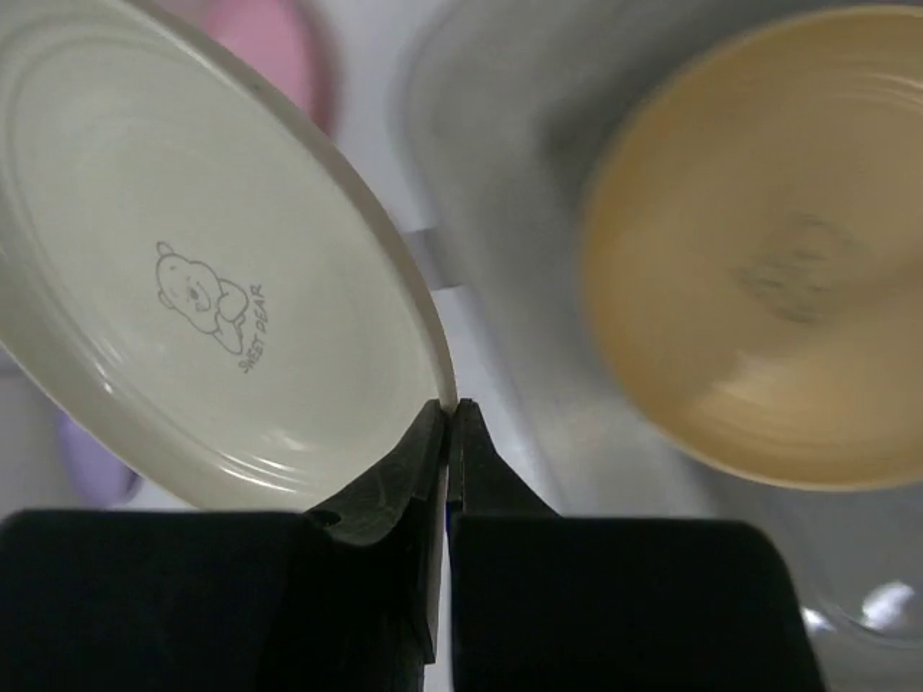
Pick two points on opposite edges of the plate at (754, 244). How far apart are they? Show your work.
Physical span ≈ 20.1 cm
Edges: (752, 33), (752, 479)
Apparent span = 479 - 33 = 446 px
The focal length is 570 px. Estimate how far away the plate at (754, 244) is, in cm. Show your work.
Distance = focal length · physical span / apparent span = 570 · 20.1 / 446 = 25.7 cm
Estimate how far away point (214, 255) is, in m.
0.170
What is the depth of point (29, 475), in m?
0.801
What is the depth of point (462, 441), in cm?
11.0
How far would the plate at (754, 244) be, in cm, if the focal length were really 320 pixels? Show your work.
Distance = focal length · physical span / apparent span = 320 · 20.1 / 446 = 14.4 cm
